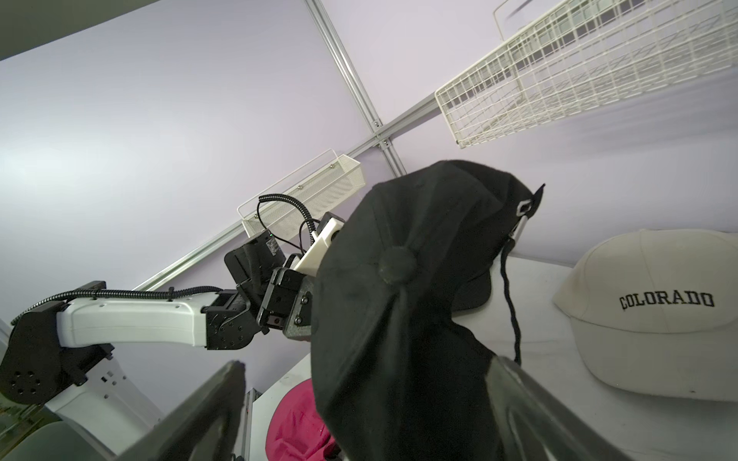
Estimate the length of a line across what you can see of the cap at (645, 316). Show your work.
Actual span ≈ 19.5 cm
Opposite edges: (645, 230), (645, 393)
Span in pixels = 393 - 230 = 163 px
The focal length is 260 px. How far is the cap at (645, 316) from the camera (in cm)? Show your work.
Depth = focal length · actual span / span in pixels = 260 · 19.5 / 163 = 31.1 cm
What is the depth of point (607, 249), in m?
0.379
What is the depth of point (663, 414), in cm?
27.8
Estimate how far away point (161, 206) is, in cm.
66.0
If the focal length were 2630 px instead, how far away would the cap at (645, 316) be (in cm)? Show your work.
Depth = focal length · actual span / span in pixels = 2630 · 19.5 / 163 = 314.6 cm
